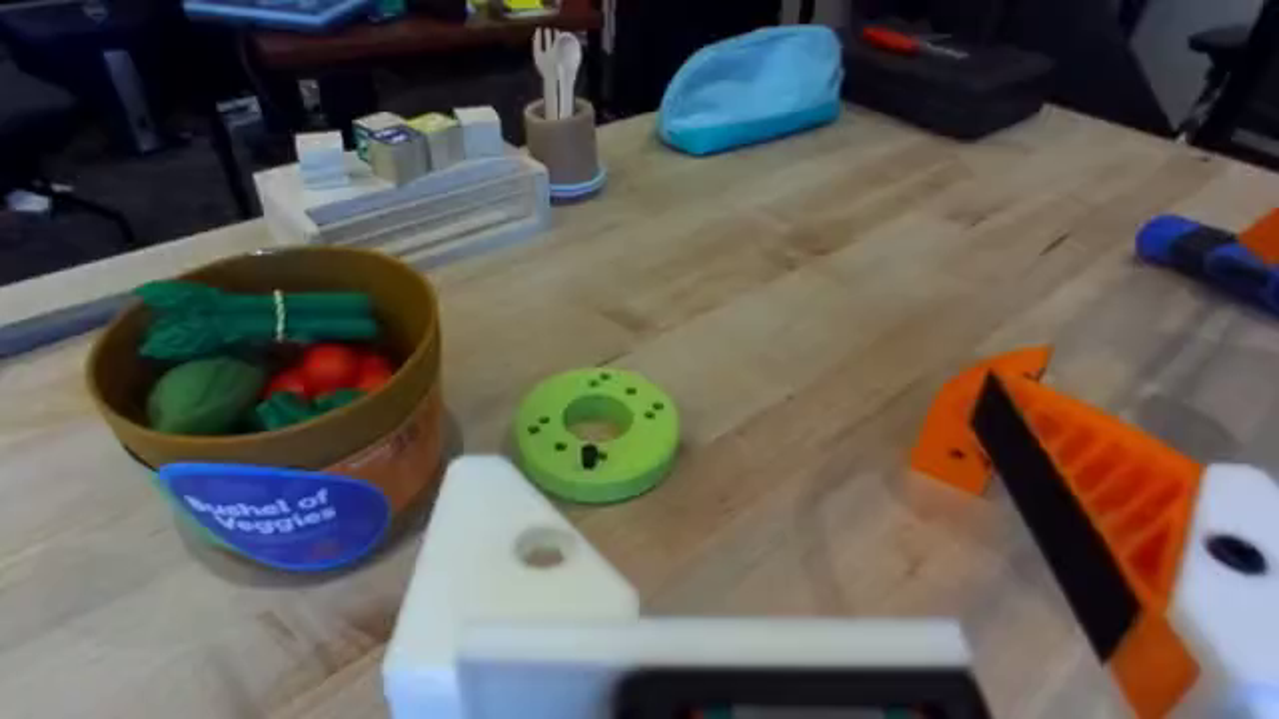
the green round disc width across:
8.4 cm
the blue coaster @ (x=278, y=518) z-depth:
28.9 cm
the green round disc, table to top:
2.8 cm
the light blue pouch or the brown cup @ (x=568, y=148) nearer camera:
the brown cup
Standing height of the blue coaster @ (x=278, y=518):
8.0 cm
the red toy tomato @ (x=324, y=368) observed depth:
33.8 cm
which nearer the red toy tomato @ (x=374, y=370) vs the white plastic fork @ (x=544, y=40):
the red toy tomato
